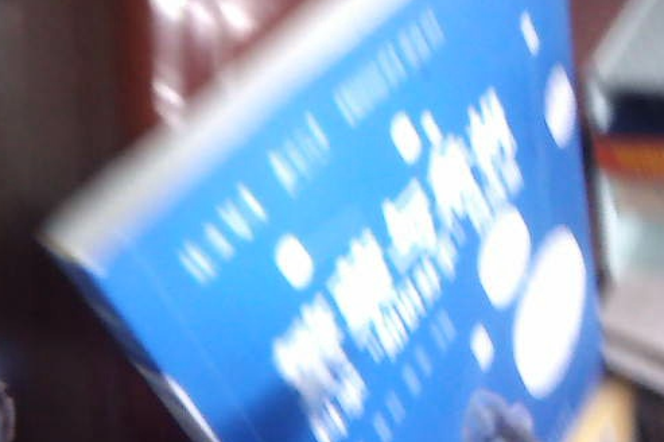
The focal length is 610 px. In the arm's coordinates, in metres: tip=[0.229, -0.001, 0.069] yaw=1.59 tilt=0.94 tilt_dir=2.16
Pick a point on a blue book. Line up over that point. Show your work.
Blue book: pixel (350, 255)
Going straight down, the gripper lands at: (172, 384)
Gap right in the image ≈ 0.045 m
Gap up in the image ≈ 0.017 m
Image right, in the arm's axes = (cos(yaw), sin(yaw)) = (cos(1.59), sin(1.59)) = (-0.019, 1.000)
Image up, in the arm's axes = (-sin(yaw), cos(yaw)) = (-1.000, -0.019)
Move = gap right × image right + gap up × image up = 0.045 × (-0.019, 1.000) + 0.017 × (-1.000, -0.019) = (-0.018, 0.045) m
Target = tip + move = (0.229, -0.001) + (-0.018, 0.045) = (0.211, 0.044) m
Distance to move = √((-0.018)² + 0.045²) = 0.048 m
Lined up before the move (within 0.02 m)? 0.048 ≥ 0.02, so no
